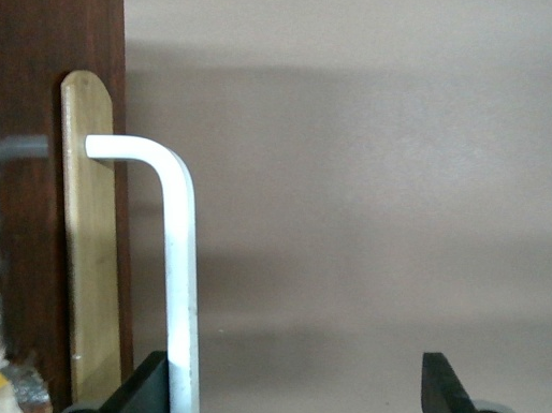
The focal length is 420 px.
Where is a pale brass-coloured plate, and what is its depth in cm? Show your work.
Location: (88, 177)
Edge pixels: (85, 71), (96, 399)
Span in pixels = sqrt((96 - 85)^2 + (399 - 71)^2) = 328 px
Physical span ≈ 11.4 cm
Distance from the camera = focal length * physical span / span in pixels = 420 * 11.4 / 328 = 14.6 cm
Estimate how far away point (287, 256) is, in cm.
28.6
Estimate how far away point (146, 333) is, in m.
0.29
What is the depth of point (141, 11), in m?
0.28
